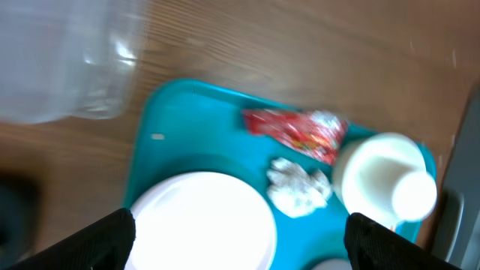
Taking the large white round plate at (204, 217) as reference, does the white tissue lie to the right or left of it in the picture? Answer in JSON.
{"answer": "right"}
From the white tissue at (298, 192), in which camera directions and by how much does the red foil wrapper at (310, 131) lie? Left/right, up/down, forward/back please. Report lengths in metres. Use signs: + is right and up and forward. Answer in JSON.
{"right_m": 0.012, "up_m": 0.077, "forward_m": -0.009}
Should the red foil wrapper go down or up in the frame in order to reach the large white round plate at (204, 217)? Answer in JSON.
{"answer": "down"}
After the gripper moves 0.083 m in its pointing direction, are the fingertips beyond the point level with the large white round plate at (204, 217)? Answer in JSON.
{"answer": false}
